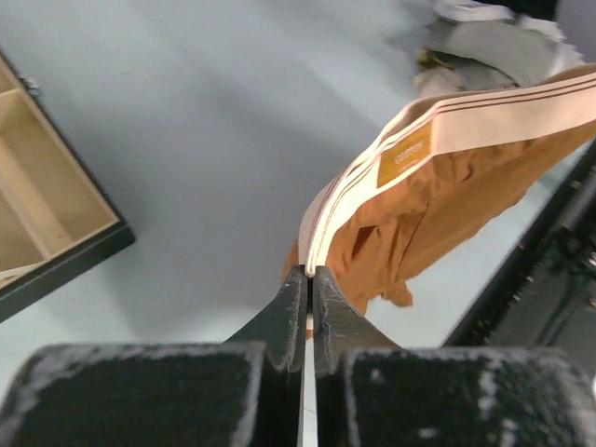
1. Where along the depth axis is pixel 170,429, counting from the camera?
3.1 cm.
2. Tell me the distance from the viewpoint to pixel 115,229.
35.3 cm.
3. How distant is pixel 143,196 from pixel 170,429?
40.6 cm.
